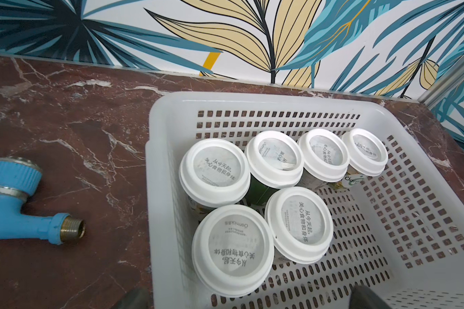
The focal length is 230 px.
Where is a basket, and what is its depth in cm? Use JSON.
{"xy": [411, 247], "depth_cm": 31.7}
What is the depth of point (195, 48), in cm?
42.1
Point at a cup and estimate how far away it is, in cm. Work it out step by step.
Pixel: (234, 238)
Endpoints: (192, 251), (273, 251)
Size in the image = 273 - 192 = 81 px
True size ~ 6.9 cm
Distance = focal length * true size / size in the image = 230 * 6.9 / 81 = 19.6 cm
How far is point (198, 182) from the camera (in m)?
0.214
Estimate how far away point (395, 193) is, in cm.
33.7
